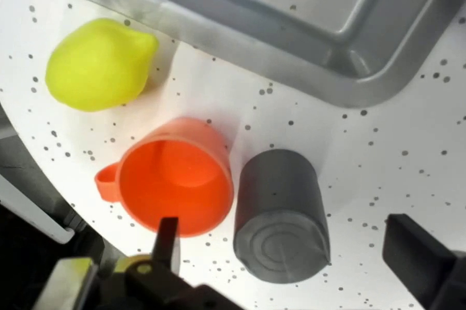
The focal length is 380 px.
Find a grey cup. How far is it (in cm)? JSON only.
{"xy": [279, 206], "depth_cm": 16.2}
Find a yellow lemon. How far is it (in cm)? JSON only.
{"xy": [98, 64], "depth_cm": 16.3}
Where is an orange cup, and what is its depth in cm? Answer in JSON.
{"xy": [176, 177], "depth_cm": 22.1}
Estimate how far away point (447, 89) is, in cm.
18.0
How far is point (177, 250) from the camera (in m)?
0.145
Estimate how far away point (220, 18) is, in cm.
17.8
